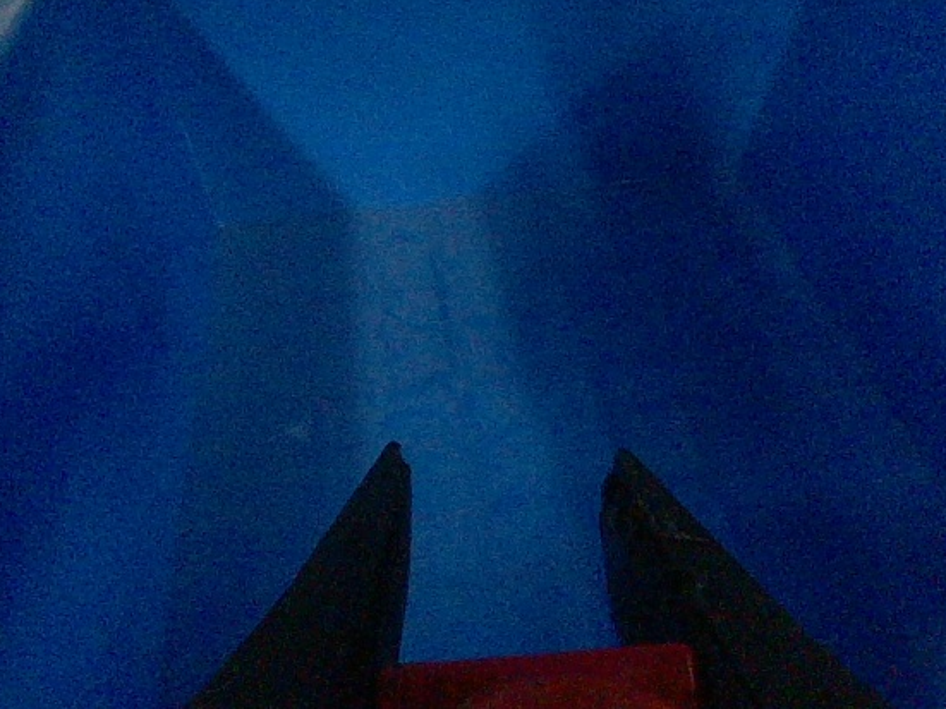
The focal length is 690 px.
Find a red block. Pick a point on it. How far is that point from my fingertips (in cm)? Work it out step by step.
Where the fingertips would meet: at (502, 469), depth: about 10.1 cm
Red block: at (541, 678), depth: about 6.5 cm
Forward = object depth - fingertip depth = 6.5 - 10.1 = -3.6 cm
Right of the fingertips: about 0.1 cm
Down from the fingertips: about 1.2 cm
Total distance = sqrt(forward^2 + right^2 + down^2) = sqrt((-3.6)^2 + 0.1^2 + 1.2^2) = 3.8 cm
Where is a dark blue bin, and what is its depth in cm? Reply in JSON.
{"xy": [447, 143], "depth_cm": 38.0}
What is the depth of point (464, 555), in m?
0.264
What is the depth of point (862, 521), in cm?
27.2
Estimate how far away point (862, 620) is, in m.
0.248
